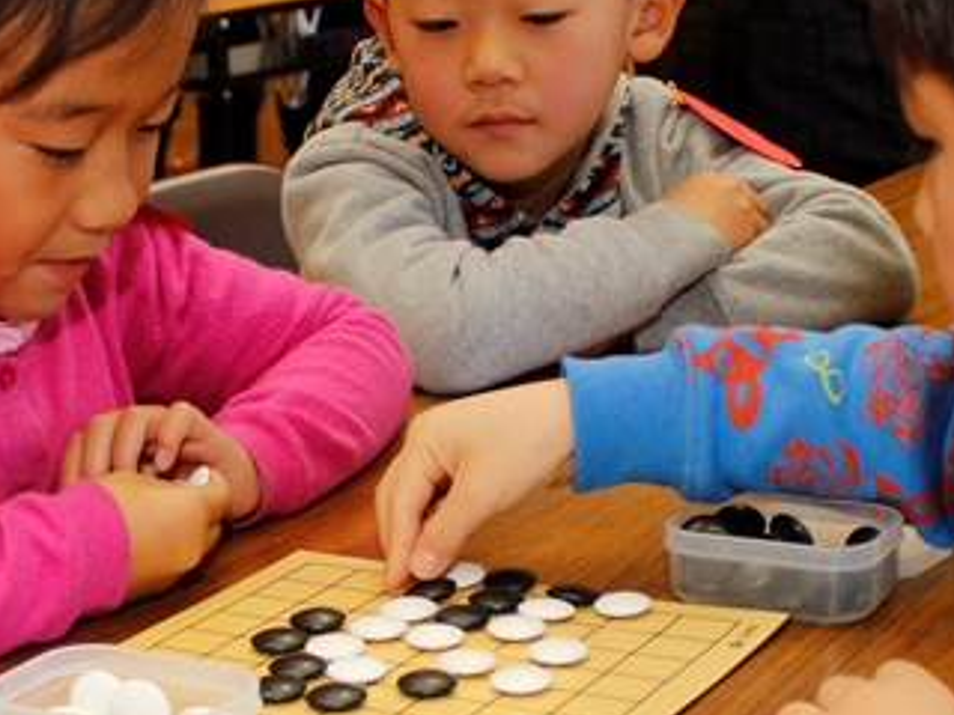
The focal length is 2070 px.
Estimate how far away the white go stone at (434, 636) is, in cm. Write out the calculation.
Opposite edges: (403, 635), (466, 635)
Physical size ≈ 3.1 cm
Apparent size = 466 − 403 = 63 px
Depth = focal length × physical size / apparent size = 2070 × 3.1 / 63 = 101.9 cm
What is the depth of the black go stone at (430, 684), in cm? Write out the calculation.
Opposite edges: (396, 684), (456, 684)
Physical size ≈ 2.8 cm
Apparent size = 456 − 396 = 60 px
Depth = focal length × physical size / apparent size = 2070 × 2.8 / 60 = 96.6 cm
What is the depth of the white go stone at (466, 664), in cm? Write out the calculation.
Opposite edges: (436, 664), (496, 661)
Physical size ≈ 2.9 cm
Apparent size = √((496 − 436)² + (664 − 661)²) = 60 px
Depth = focal length × physical size / apparent size = 2070 × 2.9 / 60 = 100.0 cm
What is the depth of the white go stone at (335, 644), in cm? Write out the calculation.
Opposite edges: (304, 651), (364, 641)
Physical size ≈ 3.0 cm
Apparent size = √((364 − 304)² + (651 − 641)²) = 61 px
Depth = focal length × physical size / apparent size = 2070 × 3.0 / 61 = 101.8 cm
